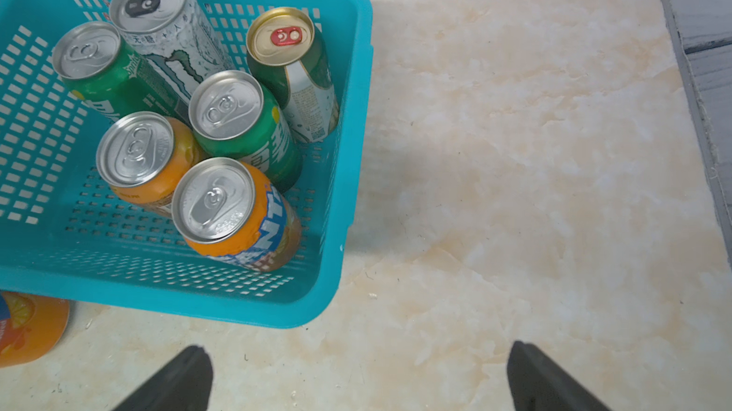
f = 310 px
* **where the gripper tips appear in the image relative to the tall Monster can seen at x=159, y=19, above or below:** below
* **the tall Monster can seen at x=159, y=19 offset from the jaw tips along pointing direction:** 0.166 m
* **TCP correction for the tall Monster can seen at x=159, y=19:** left: 0.137 m; up: 0.077 m
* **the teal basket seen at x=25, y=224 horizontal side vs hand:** left
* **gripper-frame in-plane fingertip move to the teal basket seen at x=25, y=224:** left: 0.319 m; down: 0.088 m
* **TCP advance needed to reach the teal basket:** 0.178 m
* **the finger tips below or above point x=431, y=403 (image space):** above
